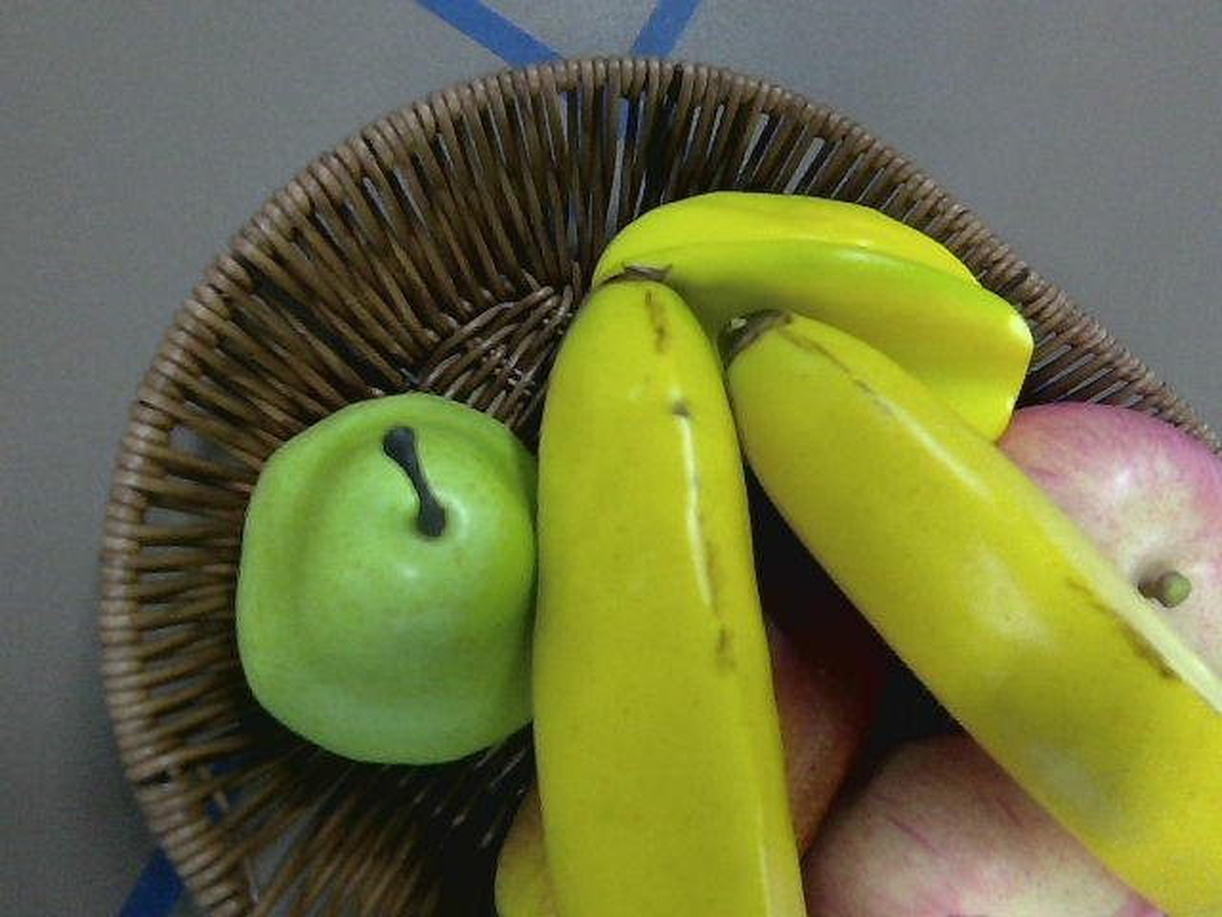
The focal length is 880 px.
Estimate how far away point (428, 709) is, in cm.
16.0
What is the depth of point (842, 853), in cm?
18.8
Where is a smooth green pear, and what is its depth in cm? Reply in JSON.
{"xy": [388, 539], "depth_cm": 13.9}
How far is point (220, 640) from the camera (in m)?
0.19
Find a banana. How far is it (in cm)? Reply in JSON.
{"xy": [1037, 644], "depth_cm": 15.0}
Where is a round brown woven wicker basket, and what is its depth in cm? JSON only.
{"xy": [422, 258], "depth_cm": 21.3}
